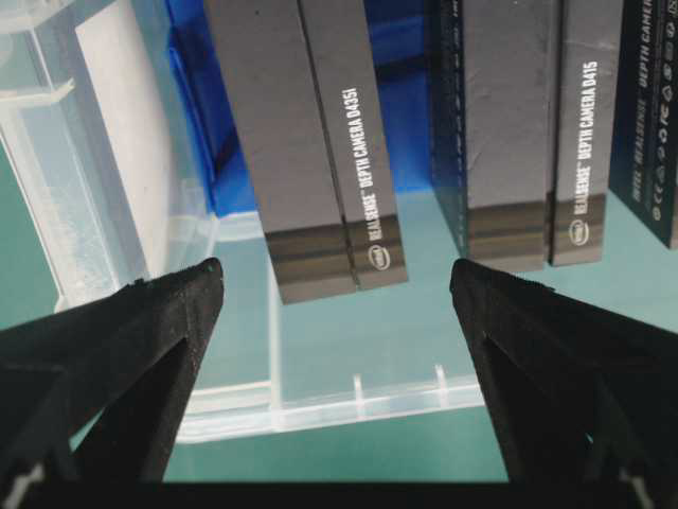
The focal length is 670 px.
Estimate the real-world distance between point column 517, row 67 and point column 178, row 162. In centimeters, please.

Approximately 14.3 centimeters.

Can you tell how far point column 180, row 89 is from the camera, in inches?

Maybe 11.2 inches.

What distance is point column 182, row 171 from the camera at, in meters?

Roughly 0.294 meters.

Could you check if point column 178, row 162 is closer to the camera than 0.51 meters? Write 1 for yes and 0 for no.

1

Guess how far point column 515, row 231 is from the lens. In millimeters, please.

Close to 264 millimeters.

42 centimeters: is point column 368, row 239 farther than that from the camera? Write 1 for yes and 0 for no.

0

